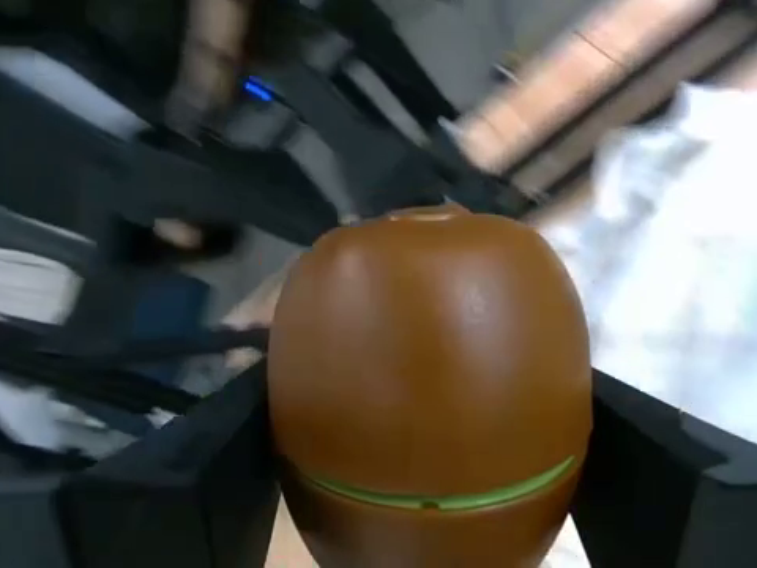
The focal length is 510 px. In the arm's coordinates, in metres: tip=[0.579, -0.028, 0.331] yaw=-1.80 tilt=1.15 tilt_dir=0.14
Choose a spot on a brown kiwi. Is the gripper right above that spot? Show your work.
Brown kiwi: at (429, 379)
Going straight down, the gripper lands at: (706, 560)
Gap right in the image ≈ 0.023 m, after correcting for the viewing angle (in raw pixels, the point is left of the landing spot)
Gap up in the image ≈ -0.022 m, after correcting for the viewing angle (in raw pixels, the point is above the landing spot)
Image right, in the arm's axes = (cos(yaw), sin(yaw)) = (cos(-1.80), sin(-1.80)) = (-0.227, -0.974)
Image up, in the arm's axes = (-sin(yaw), cos(yaw)) = (0.974, -0.227)
Move = gap right × image right + gap up × image up = 0.023 × (-0.227, -0.974) + (-0.022) × (0.974, -0.227) = (-0.027, -0.017) m
Target = tip + move = (0.579, -0.028) + (-0.027, -0.017) = (0.552, -0.045) m
Length of the move = √((-0.027)² + (-0.017)²) = 0.032 m
Lined up (within 0.02 m)? 0.032 ≥ 0.02, so no
